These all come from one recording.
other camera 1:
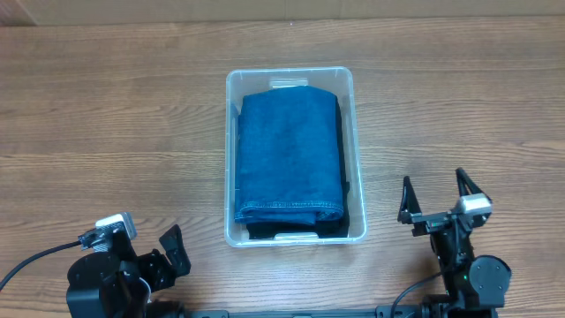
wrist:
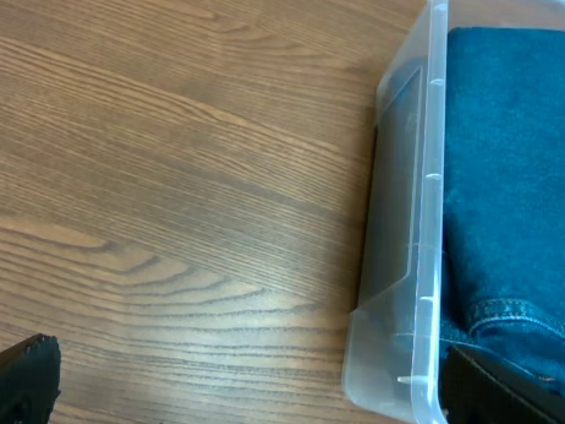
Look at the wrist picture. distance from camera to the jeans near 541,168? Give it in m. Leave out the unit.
0.291
